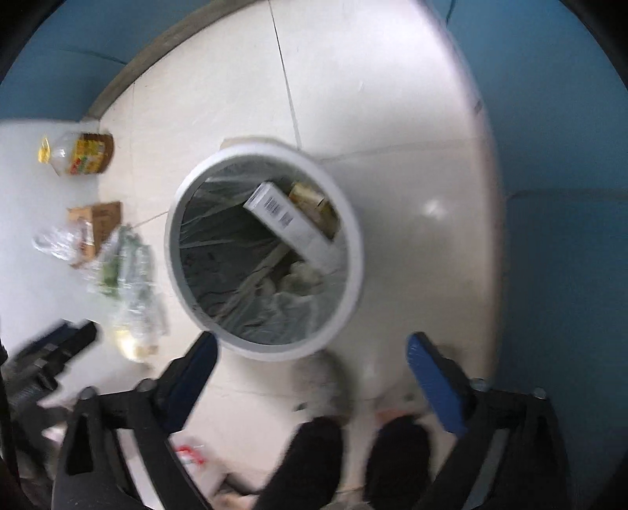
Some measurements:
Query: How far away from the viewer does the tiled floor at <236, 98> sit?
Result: 156 mm
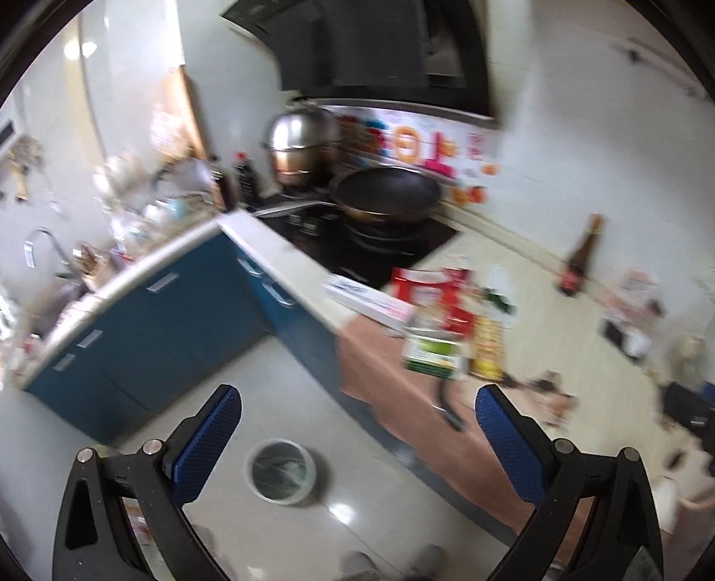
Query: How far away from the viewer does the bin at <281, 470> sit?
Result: 896 mm
